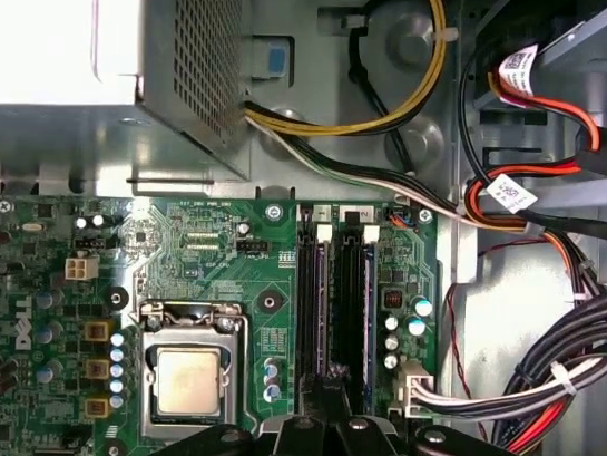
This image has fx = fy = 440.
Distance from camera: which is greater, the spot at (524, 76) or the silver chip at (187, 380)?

My answer is the silver chip at (187, 380).

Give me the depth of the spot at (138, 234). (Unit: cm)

Estimated at 21.3cm.

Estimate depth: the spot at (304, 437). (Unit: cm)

10.2cm from the camera.

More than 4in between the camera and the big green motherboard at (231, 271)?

yes

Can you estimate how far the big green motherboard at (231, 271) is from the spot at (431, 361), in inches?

Best guess: 4.1in.

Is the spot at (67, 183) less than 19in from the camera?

yes

